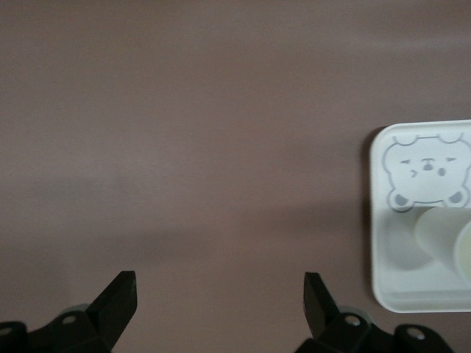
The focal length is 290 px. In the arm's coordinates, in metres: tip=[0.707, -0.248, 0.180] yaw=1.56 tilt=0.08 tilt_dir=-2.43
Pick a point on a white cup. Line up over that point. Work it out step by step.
White cup: at (442, 232)
Going straight down, the gripper lands at: (237, 226)
Gap right in the image ≈ 0.210 m
Gap up in the image ≈ 0.002 m
Image right, in the arm's axes = (cos(yaw), sin(yaw)) = (cos(1.56), sin(1.56)) = (0.011, 1.000)
Image up, in the arm's axes = (-sin(yaw), cos(yaw)) = (-1.000, 0.011)
Move = gap right × image right + gap up × image up = 0.210 × (0.011, 1.000) + 0.002 × (-1.000, 0.011) = (0.000, 0.210) m
New position = tip + move = (0.707, -0.248) + (0.000, 0.210) = (0.707, -0.038) m
Length of the move = √(0.000² + 0.210²) = 0.210 m
Lined up already (within 0.02 m)? 0.210 ≥ 0.02, so no
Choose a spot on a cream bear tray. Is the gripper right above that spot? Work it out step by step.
Cream bear tray: at (421, 159)
Going straight down, the gripper lands at: (237, 226)
Gap right in the image ≈ 0.215 m
Gap up in the image ≈ 0.076 m
Image right, in the arm's axes = (cos(yaw), sin(yaw)) = (cos(1.56), sin(1.56)) = (0.011, 1.000)
Image up, in the arm's axes = (-sin(yaw), cos(yaw)) = (-1.000, 0.011)
Move = gap right × image right + gap up × image up = 0.215 × (0.011, 1.000) + 0.076 × (-1.000, 0.011) = (-0.074, 0.216) m
New position = tip + move = (0.707, -0.248) + (-0.074, 0.216) = (0.633, -0.032) m
Length of the move = √((-0.074)² + 0.216²) = 0.228 m
Lined up (within 0.02 m)? 0.228 ≥ 0.02, so no
